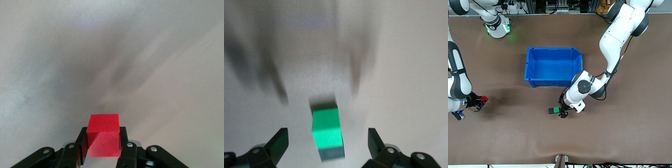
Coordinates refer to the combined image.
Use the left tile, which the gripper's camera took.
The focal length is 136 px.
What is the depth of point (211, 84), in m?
0.240
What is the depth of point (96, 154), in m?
0.146
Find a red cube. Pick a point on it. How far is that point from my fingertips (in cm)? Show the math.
Where the fingertips would meet: pixel (103, 134), depth ~ 16.4 cm
Red cube: pixel (103, 134), depth ~ 14.0 cm
Ahead = object depth - fingertip depth = 14.0 - 16.4 = -2.4 cm
Right of the fingertips ~ 0.1 cm
Down from the fingertips ~ -0.7 cm
Distance = sqrt(ahead**2 + right**2 + down**2) = sqrt((-2.4)**2 + 0.1**2 + (-0.7)**2) = 2.5 cm
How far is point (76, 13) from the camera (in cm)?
16.5
